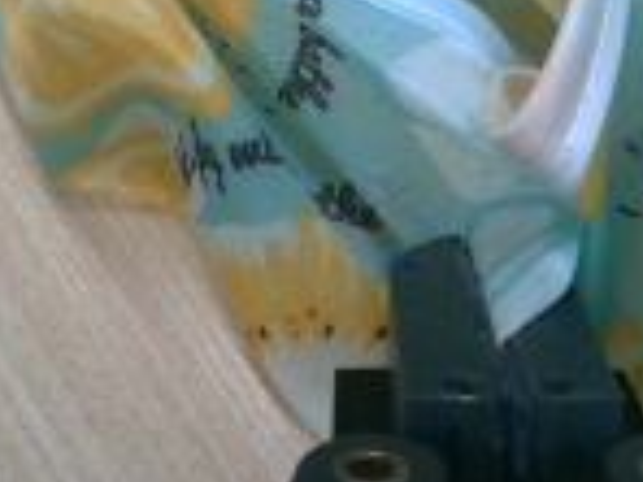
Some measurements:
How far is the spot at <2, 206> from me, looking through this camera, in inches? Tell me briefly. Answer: About 5.2 inches.
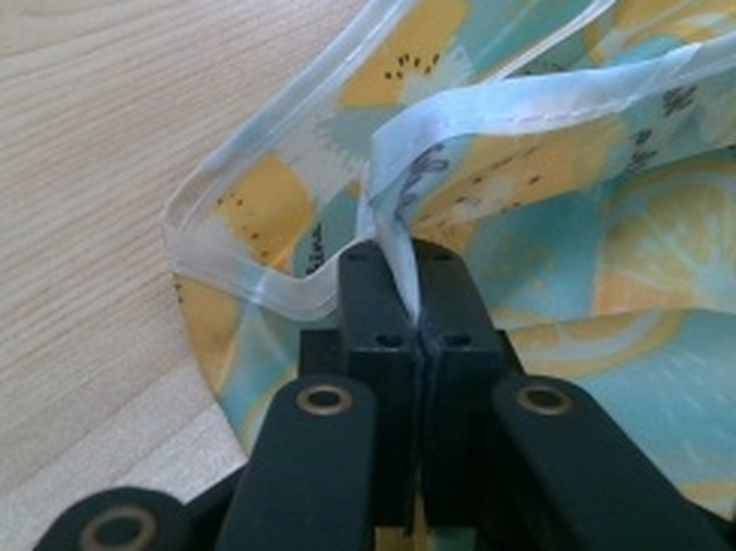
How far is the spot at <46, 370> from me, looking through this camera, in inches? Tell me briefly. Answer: About 4.8 inches.
